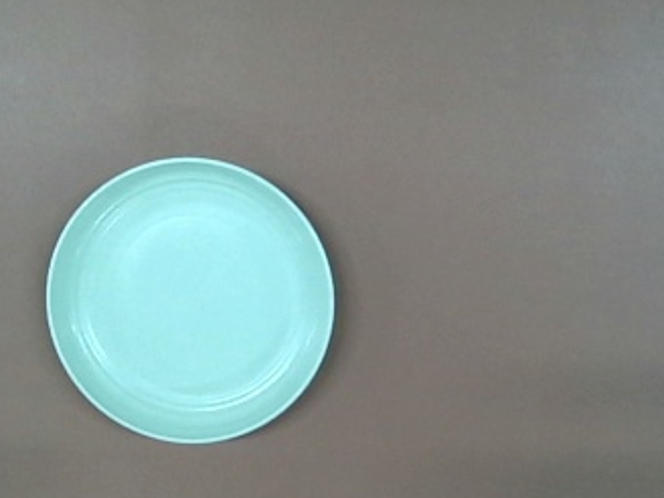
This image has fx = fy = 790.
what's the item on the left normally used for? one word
Eating
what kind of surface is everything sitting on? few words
Plain brownish-grey flat surface
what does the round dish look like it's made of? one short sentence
It looks like smooth, glossy plastic or glazed ceramic.
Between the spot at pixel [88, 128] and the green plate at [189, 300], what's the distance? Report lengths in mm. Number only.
140
